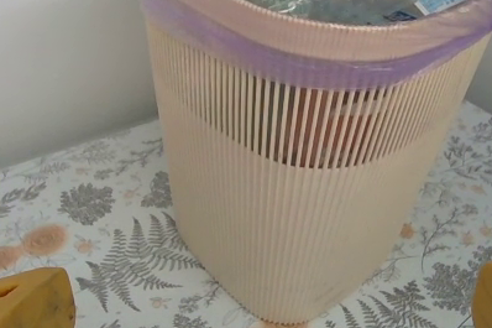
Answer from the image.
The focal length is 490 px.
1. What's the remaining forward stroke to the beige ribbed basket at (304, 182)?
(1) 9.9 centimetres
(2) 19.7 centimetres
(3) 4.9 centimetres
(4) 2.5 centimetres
(2) 19.7 centimetres
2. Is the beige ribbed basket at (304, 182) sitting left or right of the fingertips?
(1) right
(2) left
(1) right
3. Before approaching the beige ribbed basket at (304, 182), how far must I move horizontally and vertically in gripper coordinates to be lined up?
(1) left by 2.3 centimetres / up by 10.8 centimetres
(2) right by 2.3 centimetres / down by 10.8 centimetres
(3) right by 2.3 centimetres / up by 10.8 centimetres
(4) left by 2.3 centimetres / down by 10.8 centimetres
(2) right by 2.3 centimetres / down by 10.8 centimetres
